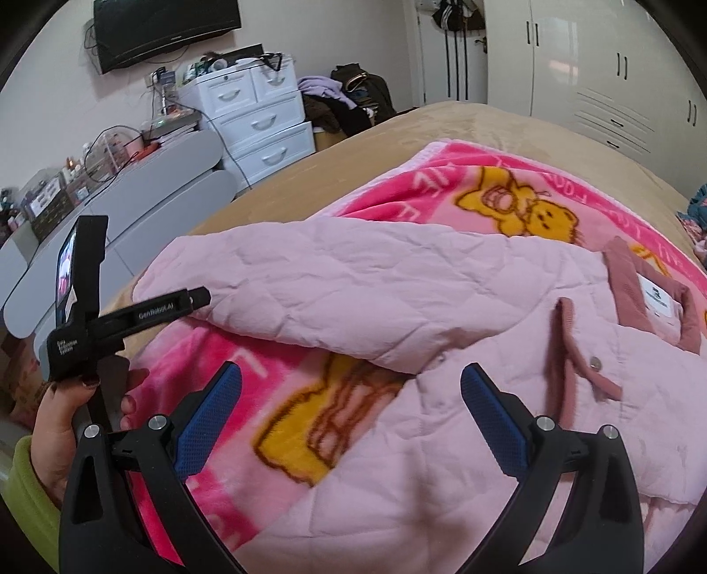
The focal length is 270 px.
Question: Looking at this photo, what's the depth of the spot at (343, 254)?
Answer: Roughly 27.6cm.

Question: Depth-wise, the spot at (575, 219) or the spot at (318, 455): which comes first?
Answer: The spot at (318, 455).

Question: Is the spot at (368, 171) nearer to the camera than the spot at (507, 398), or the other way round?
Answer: The spot at (507, 398).

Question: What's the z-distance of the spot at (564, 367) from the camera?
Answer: Roughly 15.2cm.

